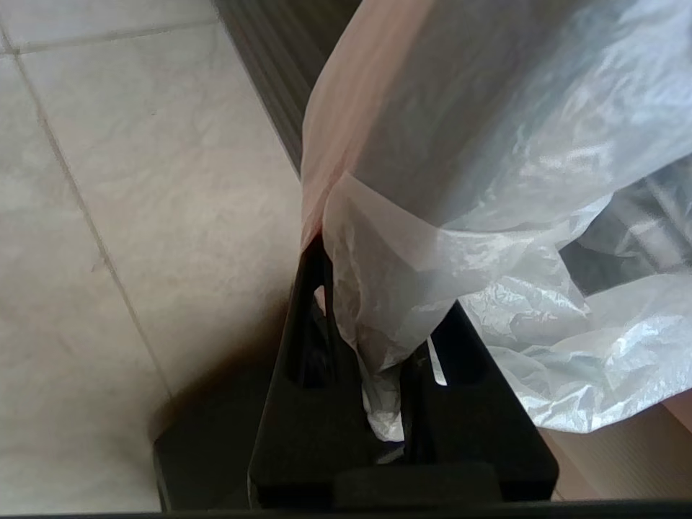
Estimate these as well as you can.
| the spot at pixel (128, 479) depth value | 26.9 inches. |
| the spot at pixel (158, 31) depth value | 10.9 inches. |
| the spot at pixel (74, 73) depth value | 10.6 inches. |
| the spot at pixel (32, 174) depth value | 11.8 inches. |
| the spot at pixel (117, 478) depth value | 26.1 inches. |
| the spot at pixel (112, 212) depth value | 13.7 inches. |
